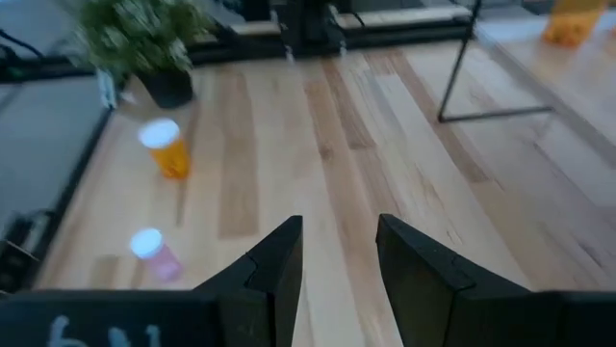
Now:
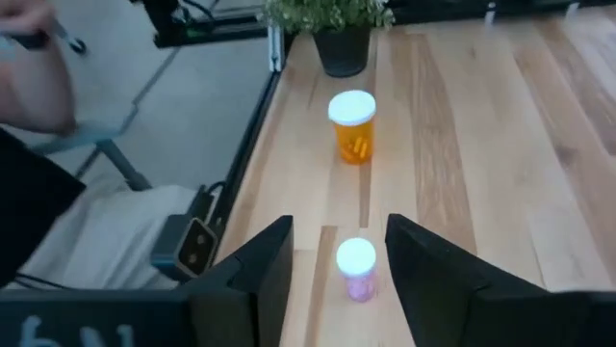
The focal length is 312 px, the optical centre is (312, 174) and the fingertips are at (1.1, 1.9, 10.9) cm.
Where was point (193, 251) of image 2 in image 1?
[5, 271]
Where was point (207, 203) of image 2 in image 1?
[23, 229]
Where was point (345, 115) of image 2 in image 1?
[153, 139]
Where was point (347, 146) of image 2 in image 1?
[168, 165]
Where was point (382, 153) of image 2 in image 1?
[199, 167]
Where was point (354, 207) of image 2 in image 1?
[172, 213]
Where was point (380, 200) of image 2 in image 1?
[193, 204]
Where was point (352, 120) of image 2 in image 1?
[160, 143]
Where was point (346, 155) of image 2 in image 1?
[166, 172]
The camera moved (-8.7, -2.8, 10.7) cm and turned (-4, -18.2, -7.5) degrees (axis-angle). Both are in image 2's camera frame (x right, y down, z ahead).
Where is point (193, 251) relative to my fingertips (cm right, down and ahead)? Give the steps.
Same point in image 1: (5, 271)
Lens distortion: small
With the camera's turn undone = (5, 271) rotated by (4, 18.2, 7.5) degrees = (154, 204)
Disparity in y = 204 - 251 = -47 px
Pixels from centre = 204 - 174 = 30 px
Depth = (focal length · move down - pixels from centre · move ahead) / disparity = (312 · (-2.8) - 30 · 10.7) / (-47) = (-873.6 - 321) / (-47) = -1194.6 / (-47) = 25.4 cm
Right of the camera = (x - centre x) · depth / focal length = (193 - 312) · 25.4 / 312 = -9.7 cm
Down from the camera = (y - centre y) · depth / focal length = (251 - 174) · 25.4 / 312 = 6.3 cm
Offset = (right, down, depth) - fingertips = (-9.7, 6.3, 25.4) - (1.1, 1.9, 10.9) = (-10.8, 4.4, 14.5) cm
Would closing now pinch that exact spot? no
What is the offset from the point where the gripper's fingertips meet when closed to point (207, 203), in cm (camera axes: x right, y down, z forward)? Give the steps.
Same point in image 1: (23, 229)
Lens distortion: small
With the camera's turn undone = (23, 229) rotated by (4, 18.2, 7.5) degrees = (168, 173)
Disparity in x = 168 - 207 = -39 px
Pixels from centre = 168 - 312 = -144 px
Depth = (focal length · move right - pixels from centre · move ahead) / disparity = (312 · (-8.7) - (-144) · 10.7) / (-39) = (-2714.4 - (-1540.8)) / (-39) = -1173.6 / (-39) = 30.1 cm
Right of the camera = (x - centre x) · depth / focal length = (207 - 312) · 30.1 / 312 = -10.1 cm
Down from the camera = (y - centre y) · depth / focal length = (203 - 174) · 30.1 / 312 = 2.8 cm
Offset = (right, down, depth) - fingertips = (-10.1, 2.8, 30.1) - (1.1, 1.9, 10.9) = (-11.2, 0.9, 19.2) cm
Would closing now pinch that exact spot? no
